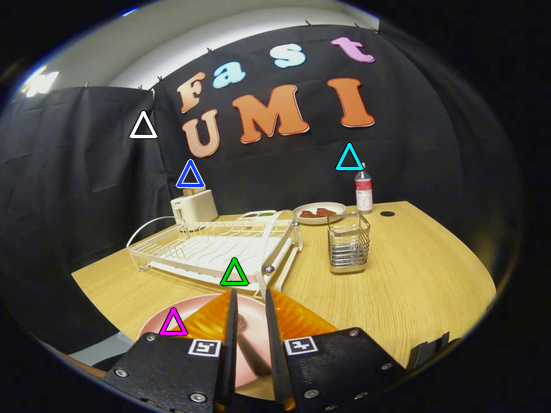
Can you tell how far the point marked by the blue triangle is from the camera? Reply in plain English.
About 1.027 m from the camera.

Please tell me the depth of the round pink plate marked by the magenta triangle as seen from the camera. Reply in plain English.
0.190 m.

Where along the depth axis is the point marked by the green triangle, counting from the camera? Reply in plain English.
Approximately 0.245 m.

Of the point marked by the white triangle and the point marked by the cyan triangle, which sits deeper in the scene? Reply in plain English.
The point marked by the white triangle, I'd say.

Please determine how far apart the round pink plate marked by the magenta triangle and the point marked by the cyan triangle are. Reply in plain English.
The distance is about 0.817 m.

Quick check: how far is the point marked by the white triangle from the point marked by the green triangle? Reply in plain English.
~1.348 m

